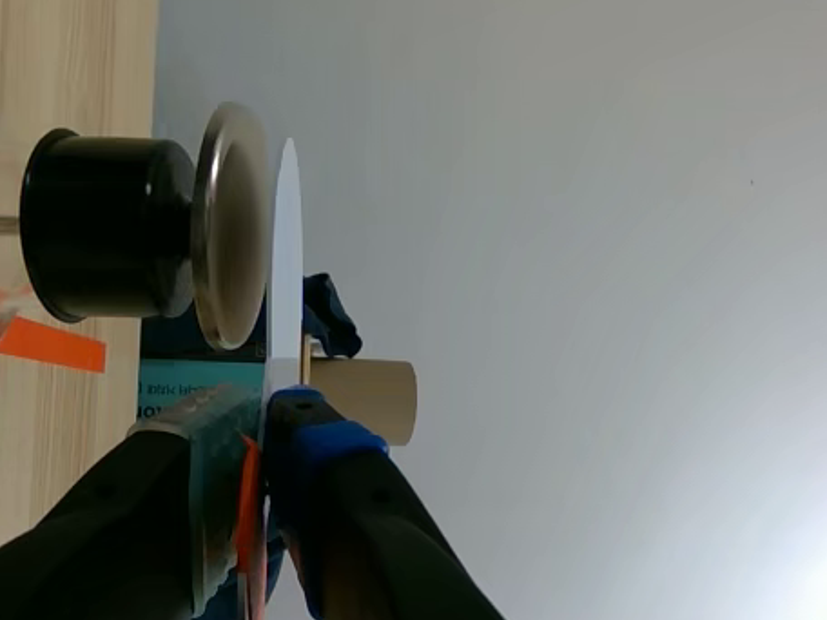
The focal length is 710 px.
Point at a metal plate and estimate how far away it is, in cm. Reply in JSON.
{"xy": [231, 227], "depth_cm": 13.2}
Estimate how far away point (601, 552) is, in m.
1.433
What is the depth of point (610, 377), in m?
1.166
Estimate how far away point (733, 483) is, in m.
1.275
